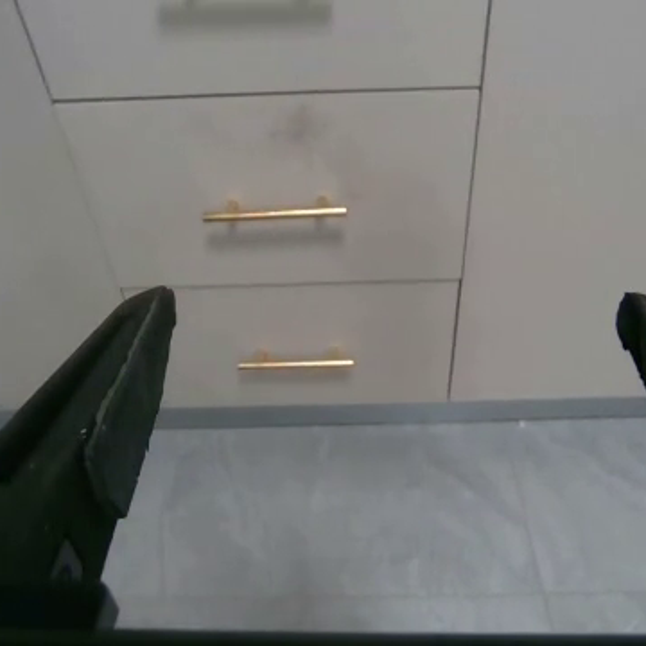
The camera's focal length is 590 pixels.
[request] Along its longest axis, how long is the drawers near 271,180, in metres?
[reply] 0.356 m.
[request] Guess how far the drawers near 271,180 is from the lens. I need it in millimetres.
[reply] 547 mm.
